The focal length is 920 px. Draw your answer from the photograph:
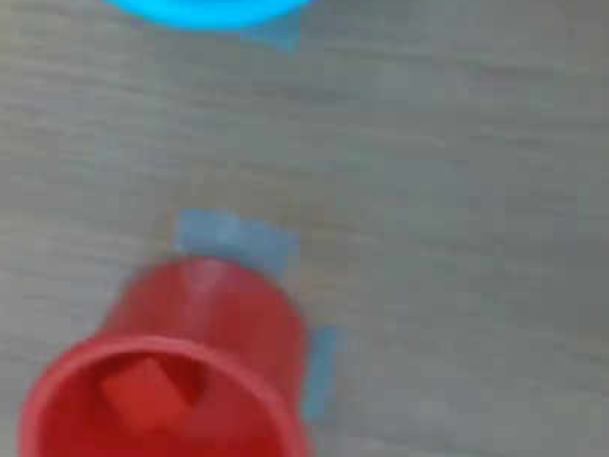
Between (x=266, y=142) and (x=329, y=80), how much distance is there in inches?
1.25

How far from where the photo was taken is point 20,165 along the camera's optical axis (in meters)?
0.335

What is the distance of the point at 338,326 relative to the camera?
0.350m

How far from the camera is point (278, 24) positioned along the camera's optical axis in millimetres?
303

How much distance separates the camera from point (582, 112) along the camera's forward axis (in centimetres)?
30.6

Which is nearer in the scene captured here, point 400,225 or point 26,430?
point 26,430

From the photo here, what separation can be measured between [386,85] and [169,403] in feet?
0.449

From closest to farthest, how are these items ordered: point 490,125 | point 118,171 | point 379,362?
point 490,125, point 118,171, point 379,362

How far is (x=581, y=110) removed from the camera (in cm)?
30.5

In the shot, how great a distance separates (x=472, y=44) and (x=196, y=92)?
0.094 metres

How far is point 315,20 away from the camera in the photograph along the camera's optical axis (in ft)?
0.988

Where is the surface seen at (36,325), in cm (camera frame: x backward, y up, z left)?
(-36.5, -3.9, 10.7)

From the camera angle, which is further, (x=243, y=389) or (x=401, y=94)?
(x=243, y=389)

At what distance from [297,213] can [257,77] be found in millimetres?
52

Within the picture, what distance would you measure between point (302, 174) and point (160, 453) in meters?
0.122

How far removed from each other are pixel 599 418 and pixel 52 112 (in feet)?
0.761

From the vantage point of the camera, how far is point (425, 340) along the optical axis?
1.145ft

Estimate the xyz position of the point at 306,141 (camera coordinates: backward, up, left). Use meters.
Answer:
(-0.319, 0.030, -0.001)

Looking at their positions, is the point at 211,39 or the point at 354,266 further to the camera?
the point at 354,266

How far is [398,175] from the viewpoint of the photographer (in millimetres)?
322

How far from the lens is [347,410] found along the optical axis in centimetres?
36.7

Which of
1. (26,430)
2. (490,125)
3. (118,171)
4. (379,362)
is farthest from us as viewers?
(379,362)

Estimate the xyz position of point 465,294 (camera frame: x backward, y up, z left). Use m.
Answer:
(-0.339, -0.024, -0.058)
